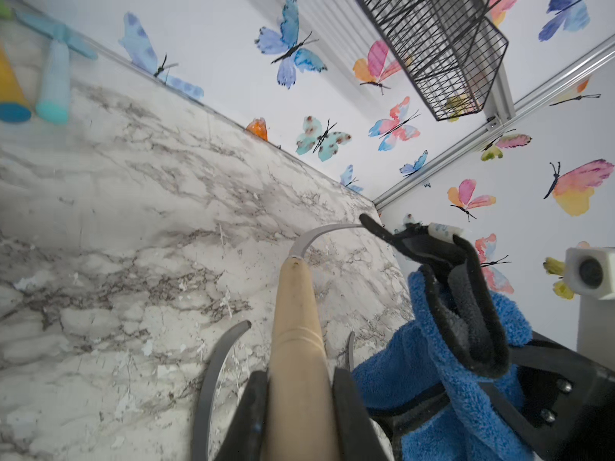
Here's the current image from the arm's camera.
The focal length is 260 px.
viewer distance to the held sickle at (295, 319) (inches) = 4
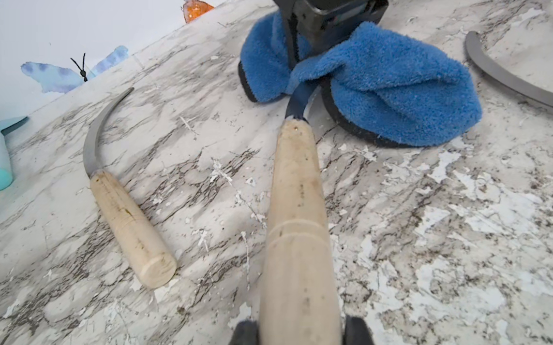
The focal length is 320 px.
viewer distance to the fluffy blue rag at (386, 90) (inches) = 8
